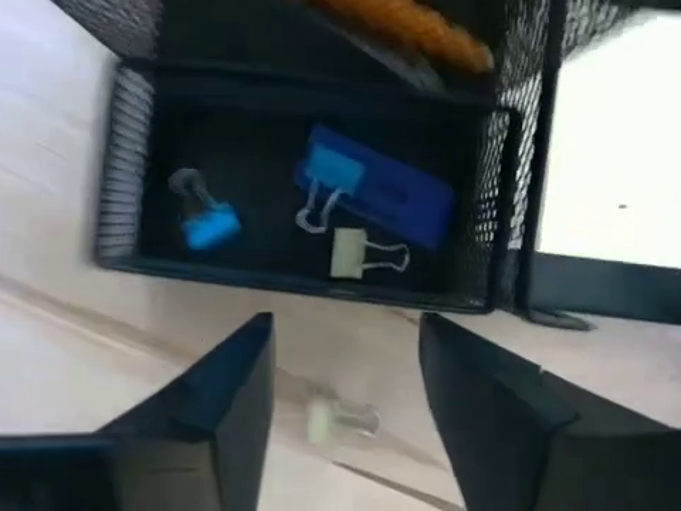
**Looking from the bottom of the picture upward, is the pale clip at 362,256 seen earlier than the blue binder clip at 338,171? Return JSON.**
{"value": "yes"}

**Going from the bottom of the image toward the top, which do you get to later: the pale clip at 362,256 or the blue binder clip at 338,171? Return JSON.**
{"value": "the blue binder clip"}

